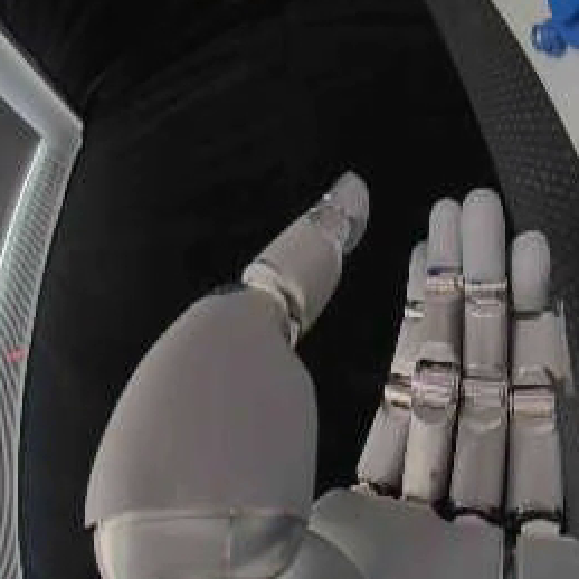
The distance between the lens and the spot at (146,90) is 128.9 cm.
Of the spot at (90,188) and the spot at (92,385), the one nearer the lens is the spot at (92,385).
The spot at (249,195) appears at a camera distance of 90.9 cm.
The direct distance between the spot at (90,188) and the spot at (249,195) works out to 93.0 cm.
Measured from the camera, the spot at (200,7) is 110.0 cm away.
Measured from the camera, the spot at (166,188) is 106.6 cm away.
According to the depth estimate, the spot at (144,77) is 130.0 cm from the camera.
